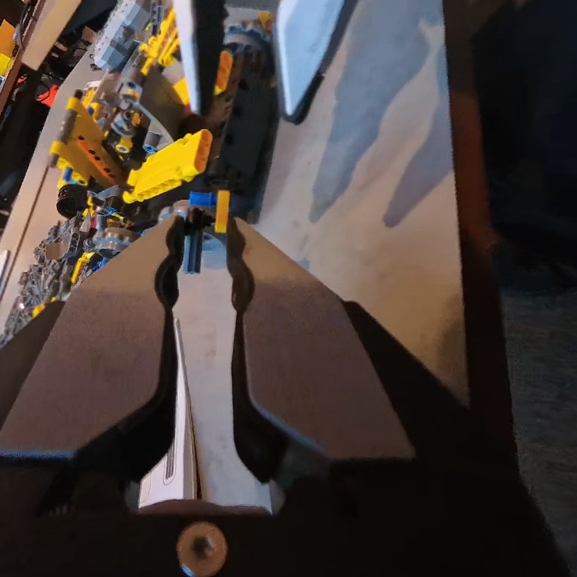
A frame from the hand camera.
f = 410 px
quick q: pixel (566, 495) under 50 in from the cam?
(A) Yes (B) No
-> (A)
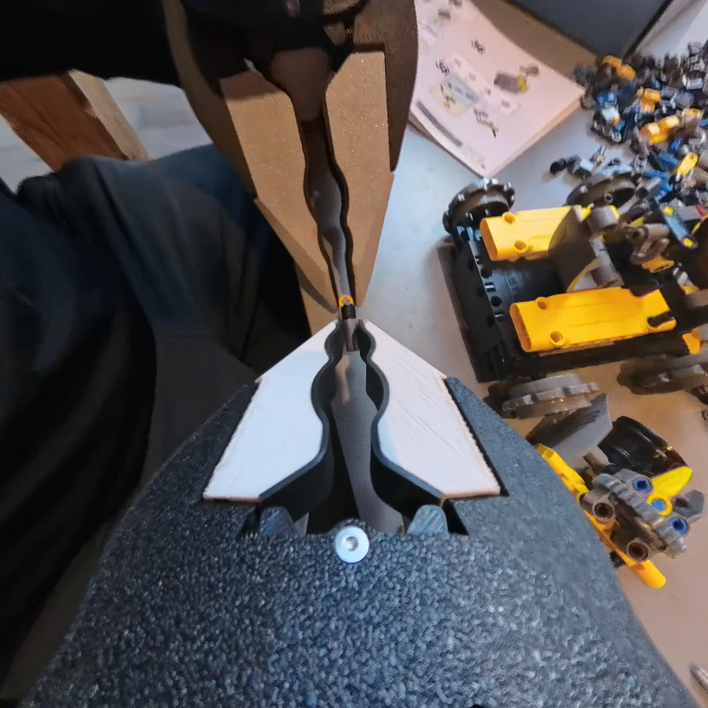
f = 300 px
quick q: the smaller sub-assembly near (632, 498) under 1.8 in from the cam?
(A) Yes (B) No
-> (B)
